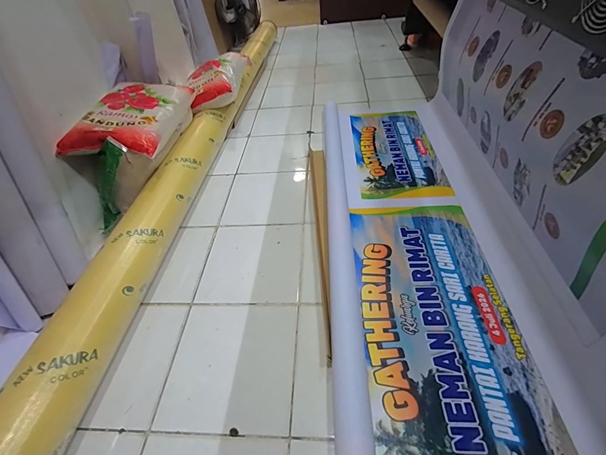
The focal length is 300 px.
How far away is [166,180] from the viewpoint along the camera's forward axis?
1.026 meters

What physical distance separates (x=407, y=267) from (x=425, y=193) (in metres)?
0.347

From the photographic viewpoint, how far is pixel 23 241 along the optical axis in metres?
0.774

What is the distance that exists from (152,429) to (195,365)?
0.144m

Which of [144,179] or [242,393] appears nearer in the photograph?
[242,393]

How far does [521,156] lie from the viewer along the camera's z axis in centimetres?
79.2

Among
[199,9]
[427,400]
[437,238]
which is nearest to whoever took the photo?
[427,400]

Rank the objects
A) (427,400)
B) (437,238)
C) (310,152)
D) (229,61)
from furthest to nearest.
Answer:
1. (229,61)
2. (310,152)
3. (437,238)
4. (427,400)

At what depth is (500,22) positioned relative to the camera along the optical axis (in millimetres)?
916

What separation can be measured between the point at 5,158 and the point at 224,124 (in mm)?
837

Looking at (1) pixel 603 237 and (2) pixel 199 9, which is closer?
(1) pixel 603 237

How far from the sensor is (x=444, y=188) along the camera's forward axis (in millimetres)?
1092

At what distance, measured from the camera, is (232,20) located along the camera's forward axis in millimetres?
2388

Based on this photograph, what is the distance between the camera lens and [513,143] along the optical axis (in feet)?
2.702

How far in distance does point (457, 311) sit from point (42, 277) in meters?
1.109

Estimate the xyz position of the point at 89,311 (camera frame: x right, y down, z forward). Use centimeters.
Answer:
(-49.8, 19.6, 70.2)

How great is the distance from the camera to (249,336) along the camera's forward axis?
0.768m

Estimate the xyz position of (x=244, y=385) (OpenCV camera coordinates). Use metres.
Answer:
(-0.134, 0.360, 0.685)

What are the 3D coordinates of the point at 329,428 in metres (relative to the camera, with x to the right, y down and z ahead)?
(0.054, 0.412, 0.617)

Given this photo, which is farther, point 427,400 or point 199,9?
point 199,9

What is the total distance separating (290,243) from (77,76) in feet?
3.223

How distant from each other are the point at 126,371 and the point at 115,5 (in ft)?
4.087

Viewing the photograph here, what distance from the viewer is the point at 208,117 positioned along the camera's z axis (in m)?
1.359
